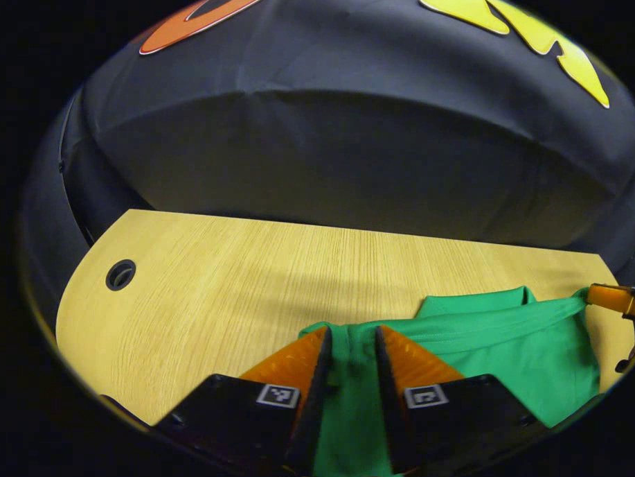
What's the depth of the spot at (204, 125) in this frame, in cm?
19.9
How far from the camera would you say the spot at (388, 341) is, in cm?
11.6
What's the camera's distance to the desk @ (229, 293), in cm?
18.6
is the spot at (237, 290) nearer to camera compared to the spot at (244, 191)
Write 1 for yes and 0 for no.
1
The spot at (217, 359) or the spot at (524, 225): which one is farther away from the camera?
spot at (524, 225)
please estimate depth for the spot at (255, 347)
(Unit: cm)
14.4
Not the pixel distance, the real one: how far is the spot at (524, 225) from the desk @ (229, 293), in cm?
38.6
Please estimate how far the spot at (255, 347) lies from the spot at (244, 191). (Unit: cm)
19.7
